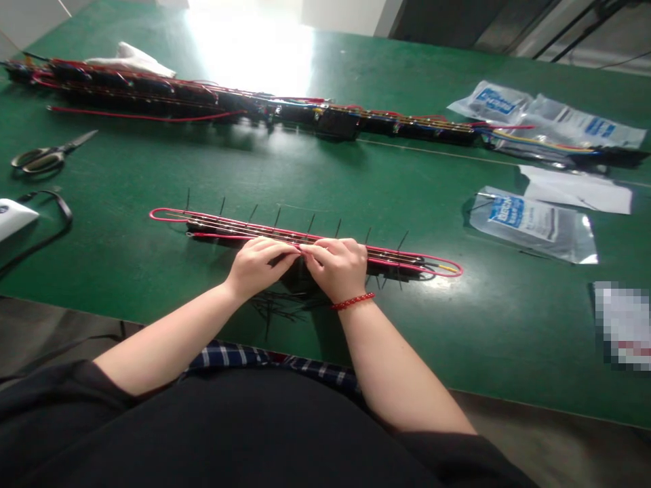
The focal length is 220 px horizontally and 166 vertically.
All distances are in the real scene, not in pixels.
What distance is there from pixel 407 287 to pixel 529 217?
29.8 cm

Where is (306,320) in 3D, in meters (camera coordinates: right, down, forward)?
(-0.032, 0.161, 0.342)

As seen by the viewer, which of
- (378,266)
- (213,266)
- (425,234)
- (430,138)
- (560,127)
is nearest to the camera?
(213,266)

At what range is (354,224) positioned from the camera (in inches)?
17.05

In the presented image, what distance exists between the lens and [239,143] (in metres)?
0.479

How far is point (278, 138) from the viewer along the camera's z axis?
0.511 metres

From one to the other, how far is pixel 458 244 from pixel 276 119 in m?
0.563

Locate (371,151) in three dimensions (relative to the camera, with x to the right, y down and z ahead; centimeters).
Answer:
(10.1, -28.6, 53.1)

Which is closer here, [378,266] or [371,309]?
[371,309]

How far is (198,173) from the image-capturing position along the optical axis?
1.381 ft

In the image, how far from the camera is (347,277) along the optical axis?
30.9cm

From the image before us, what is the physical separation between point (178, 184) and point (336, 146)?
1.218 ft

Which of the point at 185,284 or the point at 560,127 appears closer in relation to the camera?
the point at 185,284

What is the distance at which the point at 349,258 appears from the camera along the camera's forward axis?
12.35 inches

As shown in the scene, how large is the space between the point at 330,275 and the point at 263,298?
0.129 m

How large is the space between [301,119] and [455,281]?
1.916 feet

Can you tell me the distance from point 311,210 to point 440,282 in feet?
0.925

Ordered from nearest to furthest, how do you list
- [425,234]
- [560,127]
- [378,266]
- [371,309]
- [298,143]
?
[371,309] → [378,266] → [425,234] → [298,143] → [560,127]

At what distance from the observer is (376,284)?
38.9 centimetres

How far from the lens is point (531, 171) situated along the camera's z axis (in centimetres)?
57.9

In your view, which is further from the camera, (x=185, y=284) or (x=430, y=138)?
(x=430, y=138)

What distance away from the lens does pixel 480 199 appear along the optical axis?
519mm

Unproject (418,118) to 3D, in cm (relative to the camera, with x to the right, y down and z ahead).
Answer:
(20.8, -38.6, 54.8)
